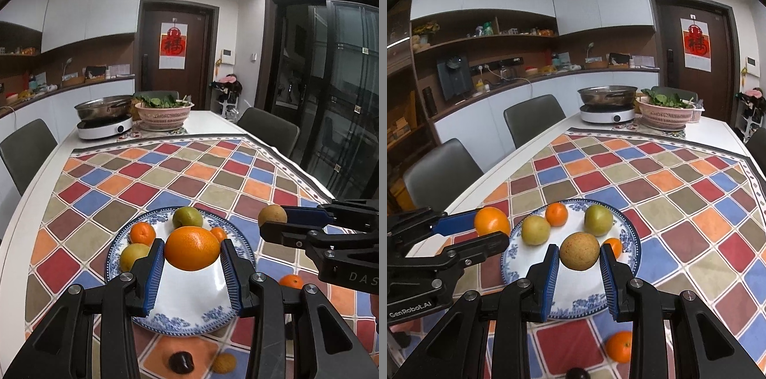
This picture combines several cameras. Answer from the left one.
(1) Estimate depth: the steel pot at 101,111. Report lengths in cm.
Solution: Approximately 56.9cm
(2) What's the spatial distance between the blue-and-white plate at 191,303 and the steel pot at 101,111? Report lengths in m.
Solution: Approximately 0.666m
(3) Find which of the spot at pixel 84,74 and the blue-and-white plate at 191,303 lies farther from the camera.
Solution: The spot at pixel 84,74
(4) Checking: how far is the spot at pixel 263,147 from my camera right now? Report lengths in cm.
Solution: Approximately 64.2cm
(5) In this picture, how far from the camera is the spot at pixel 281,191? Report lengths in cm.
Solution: Approximately 41.3cm
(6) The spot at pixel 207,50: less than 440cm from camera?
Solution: Yes
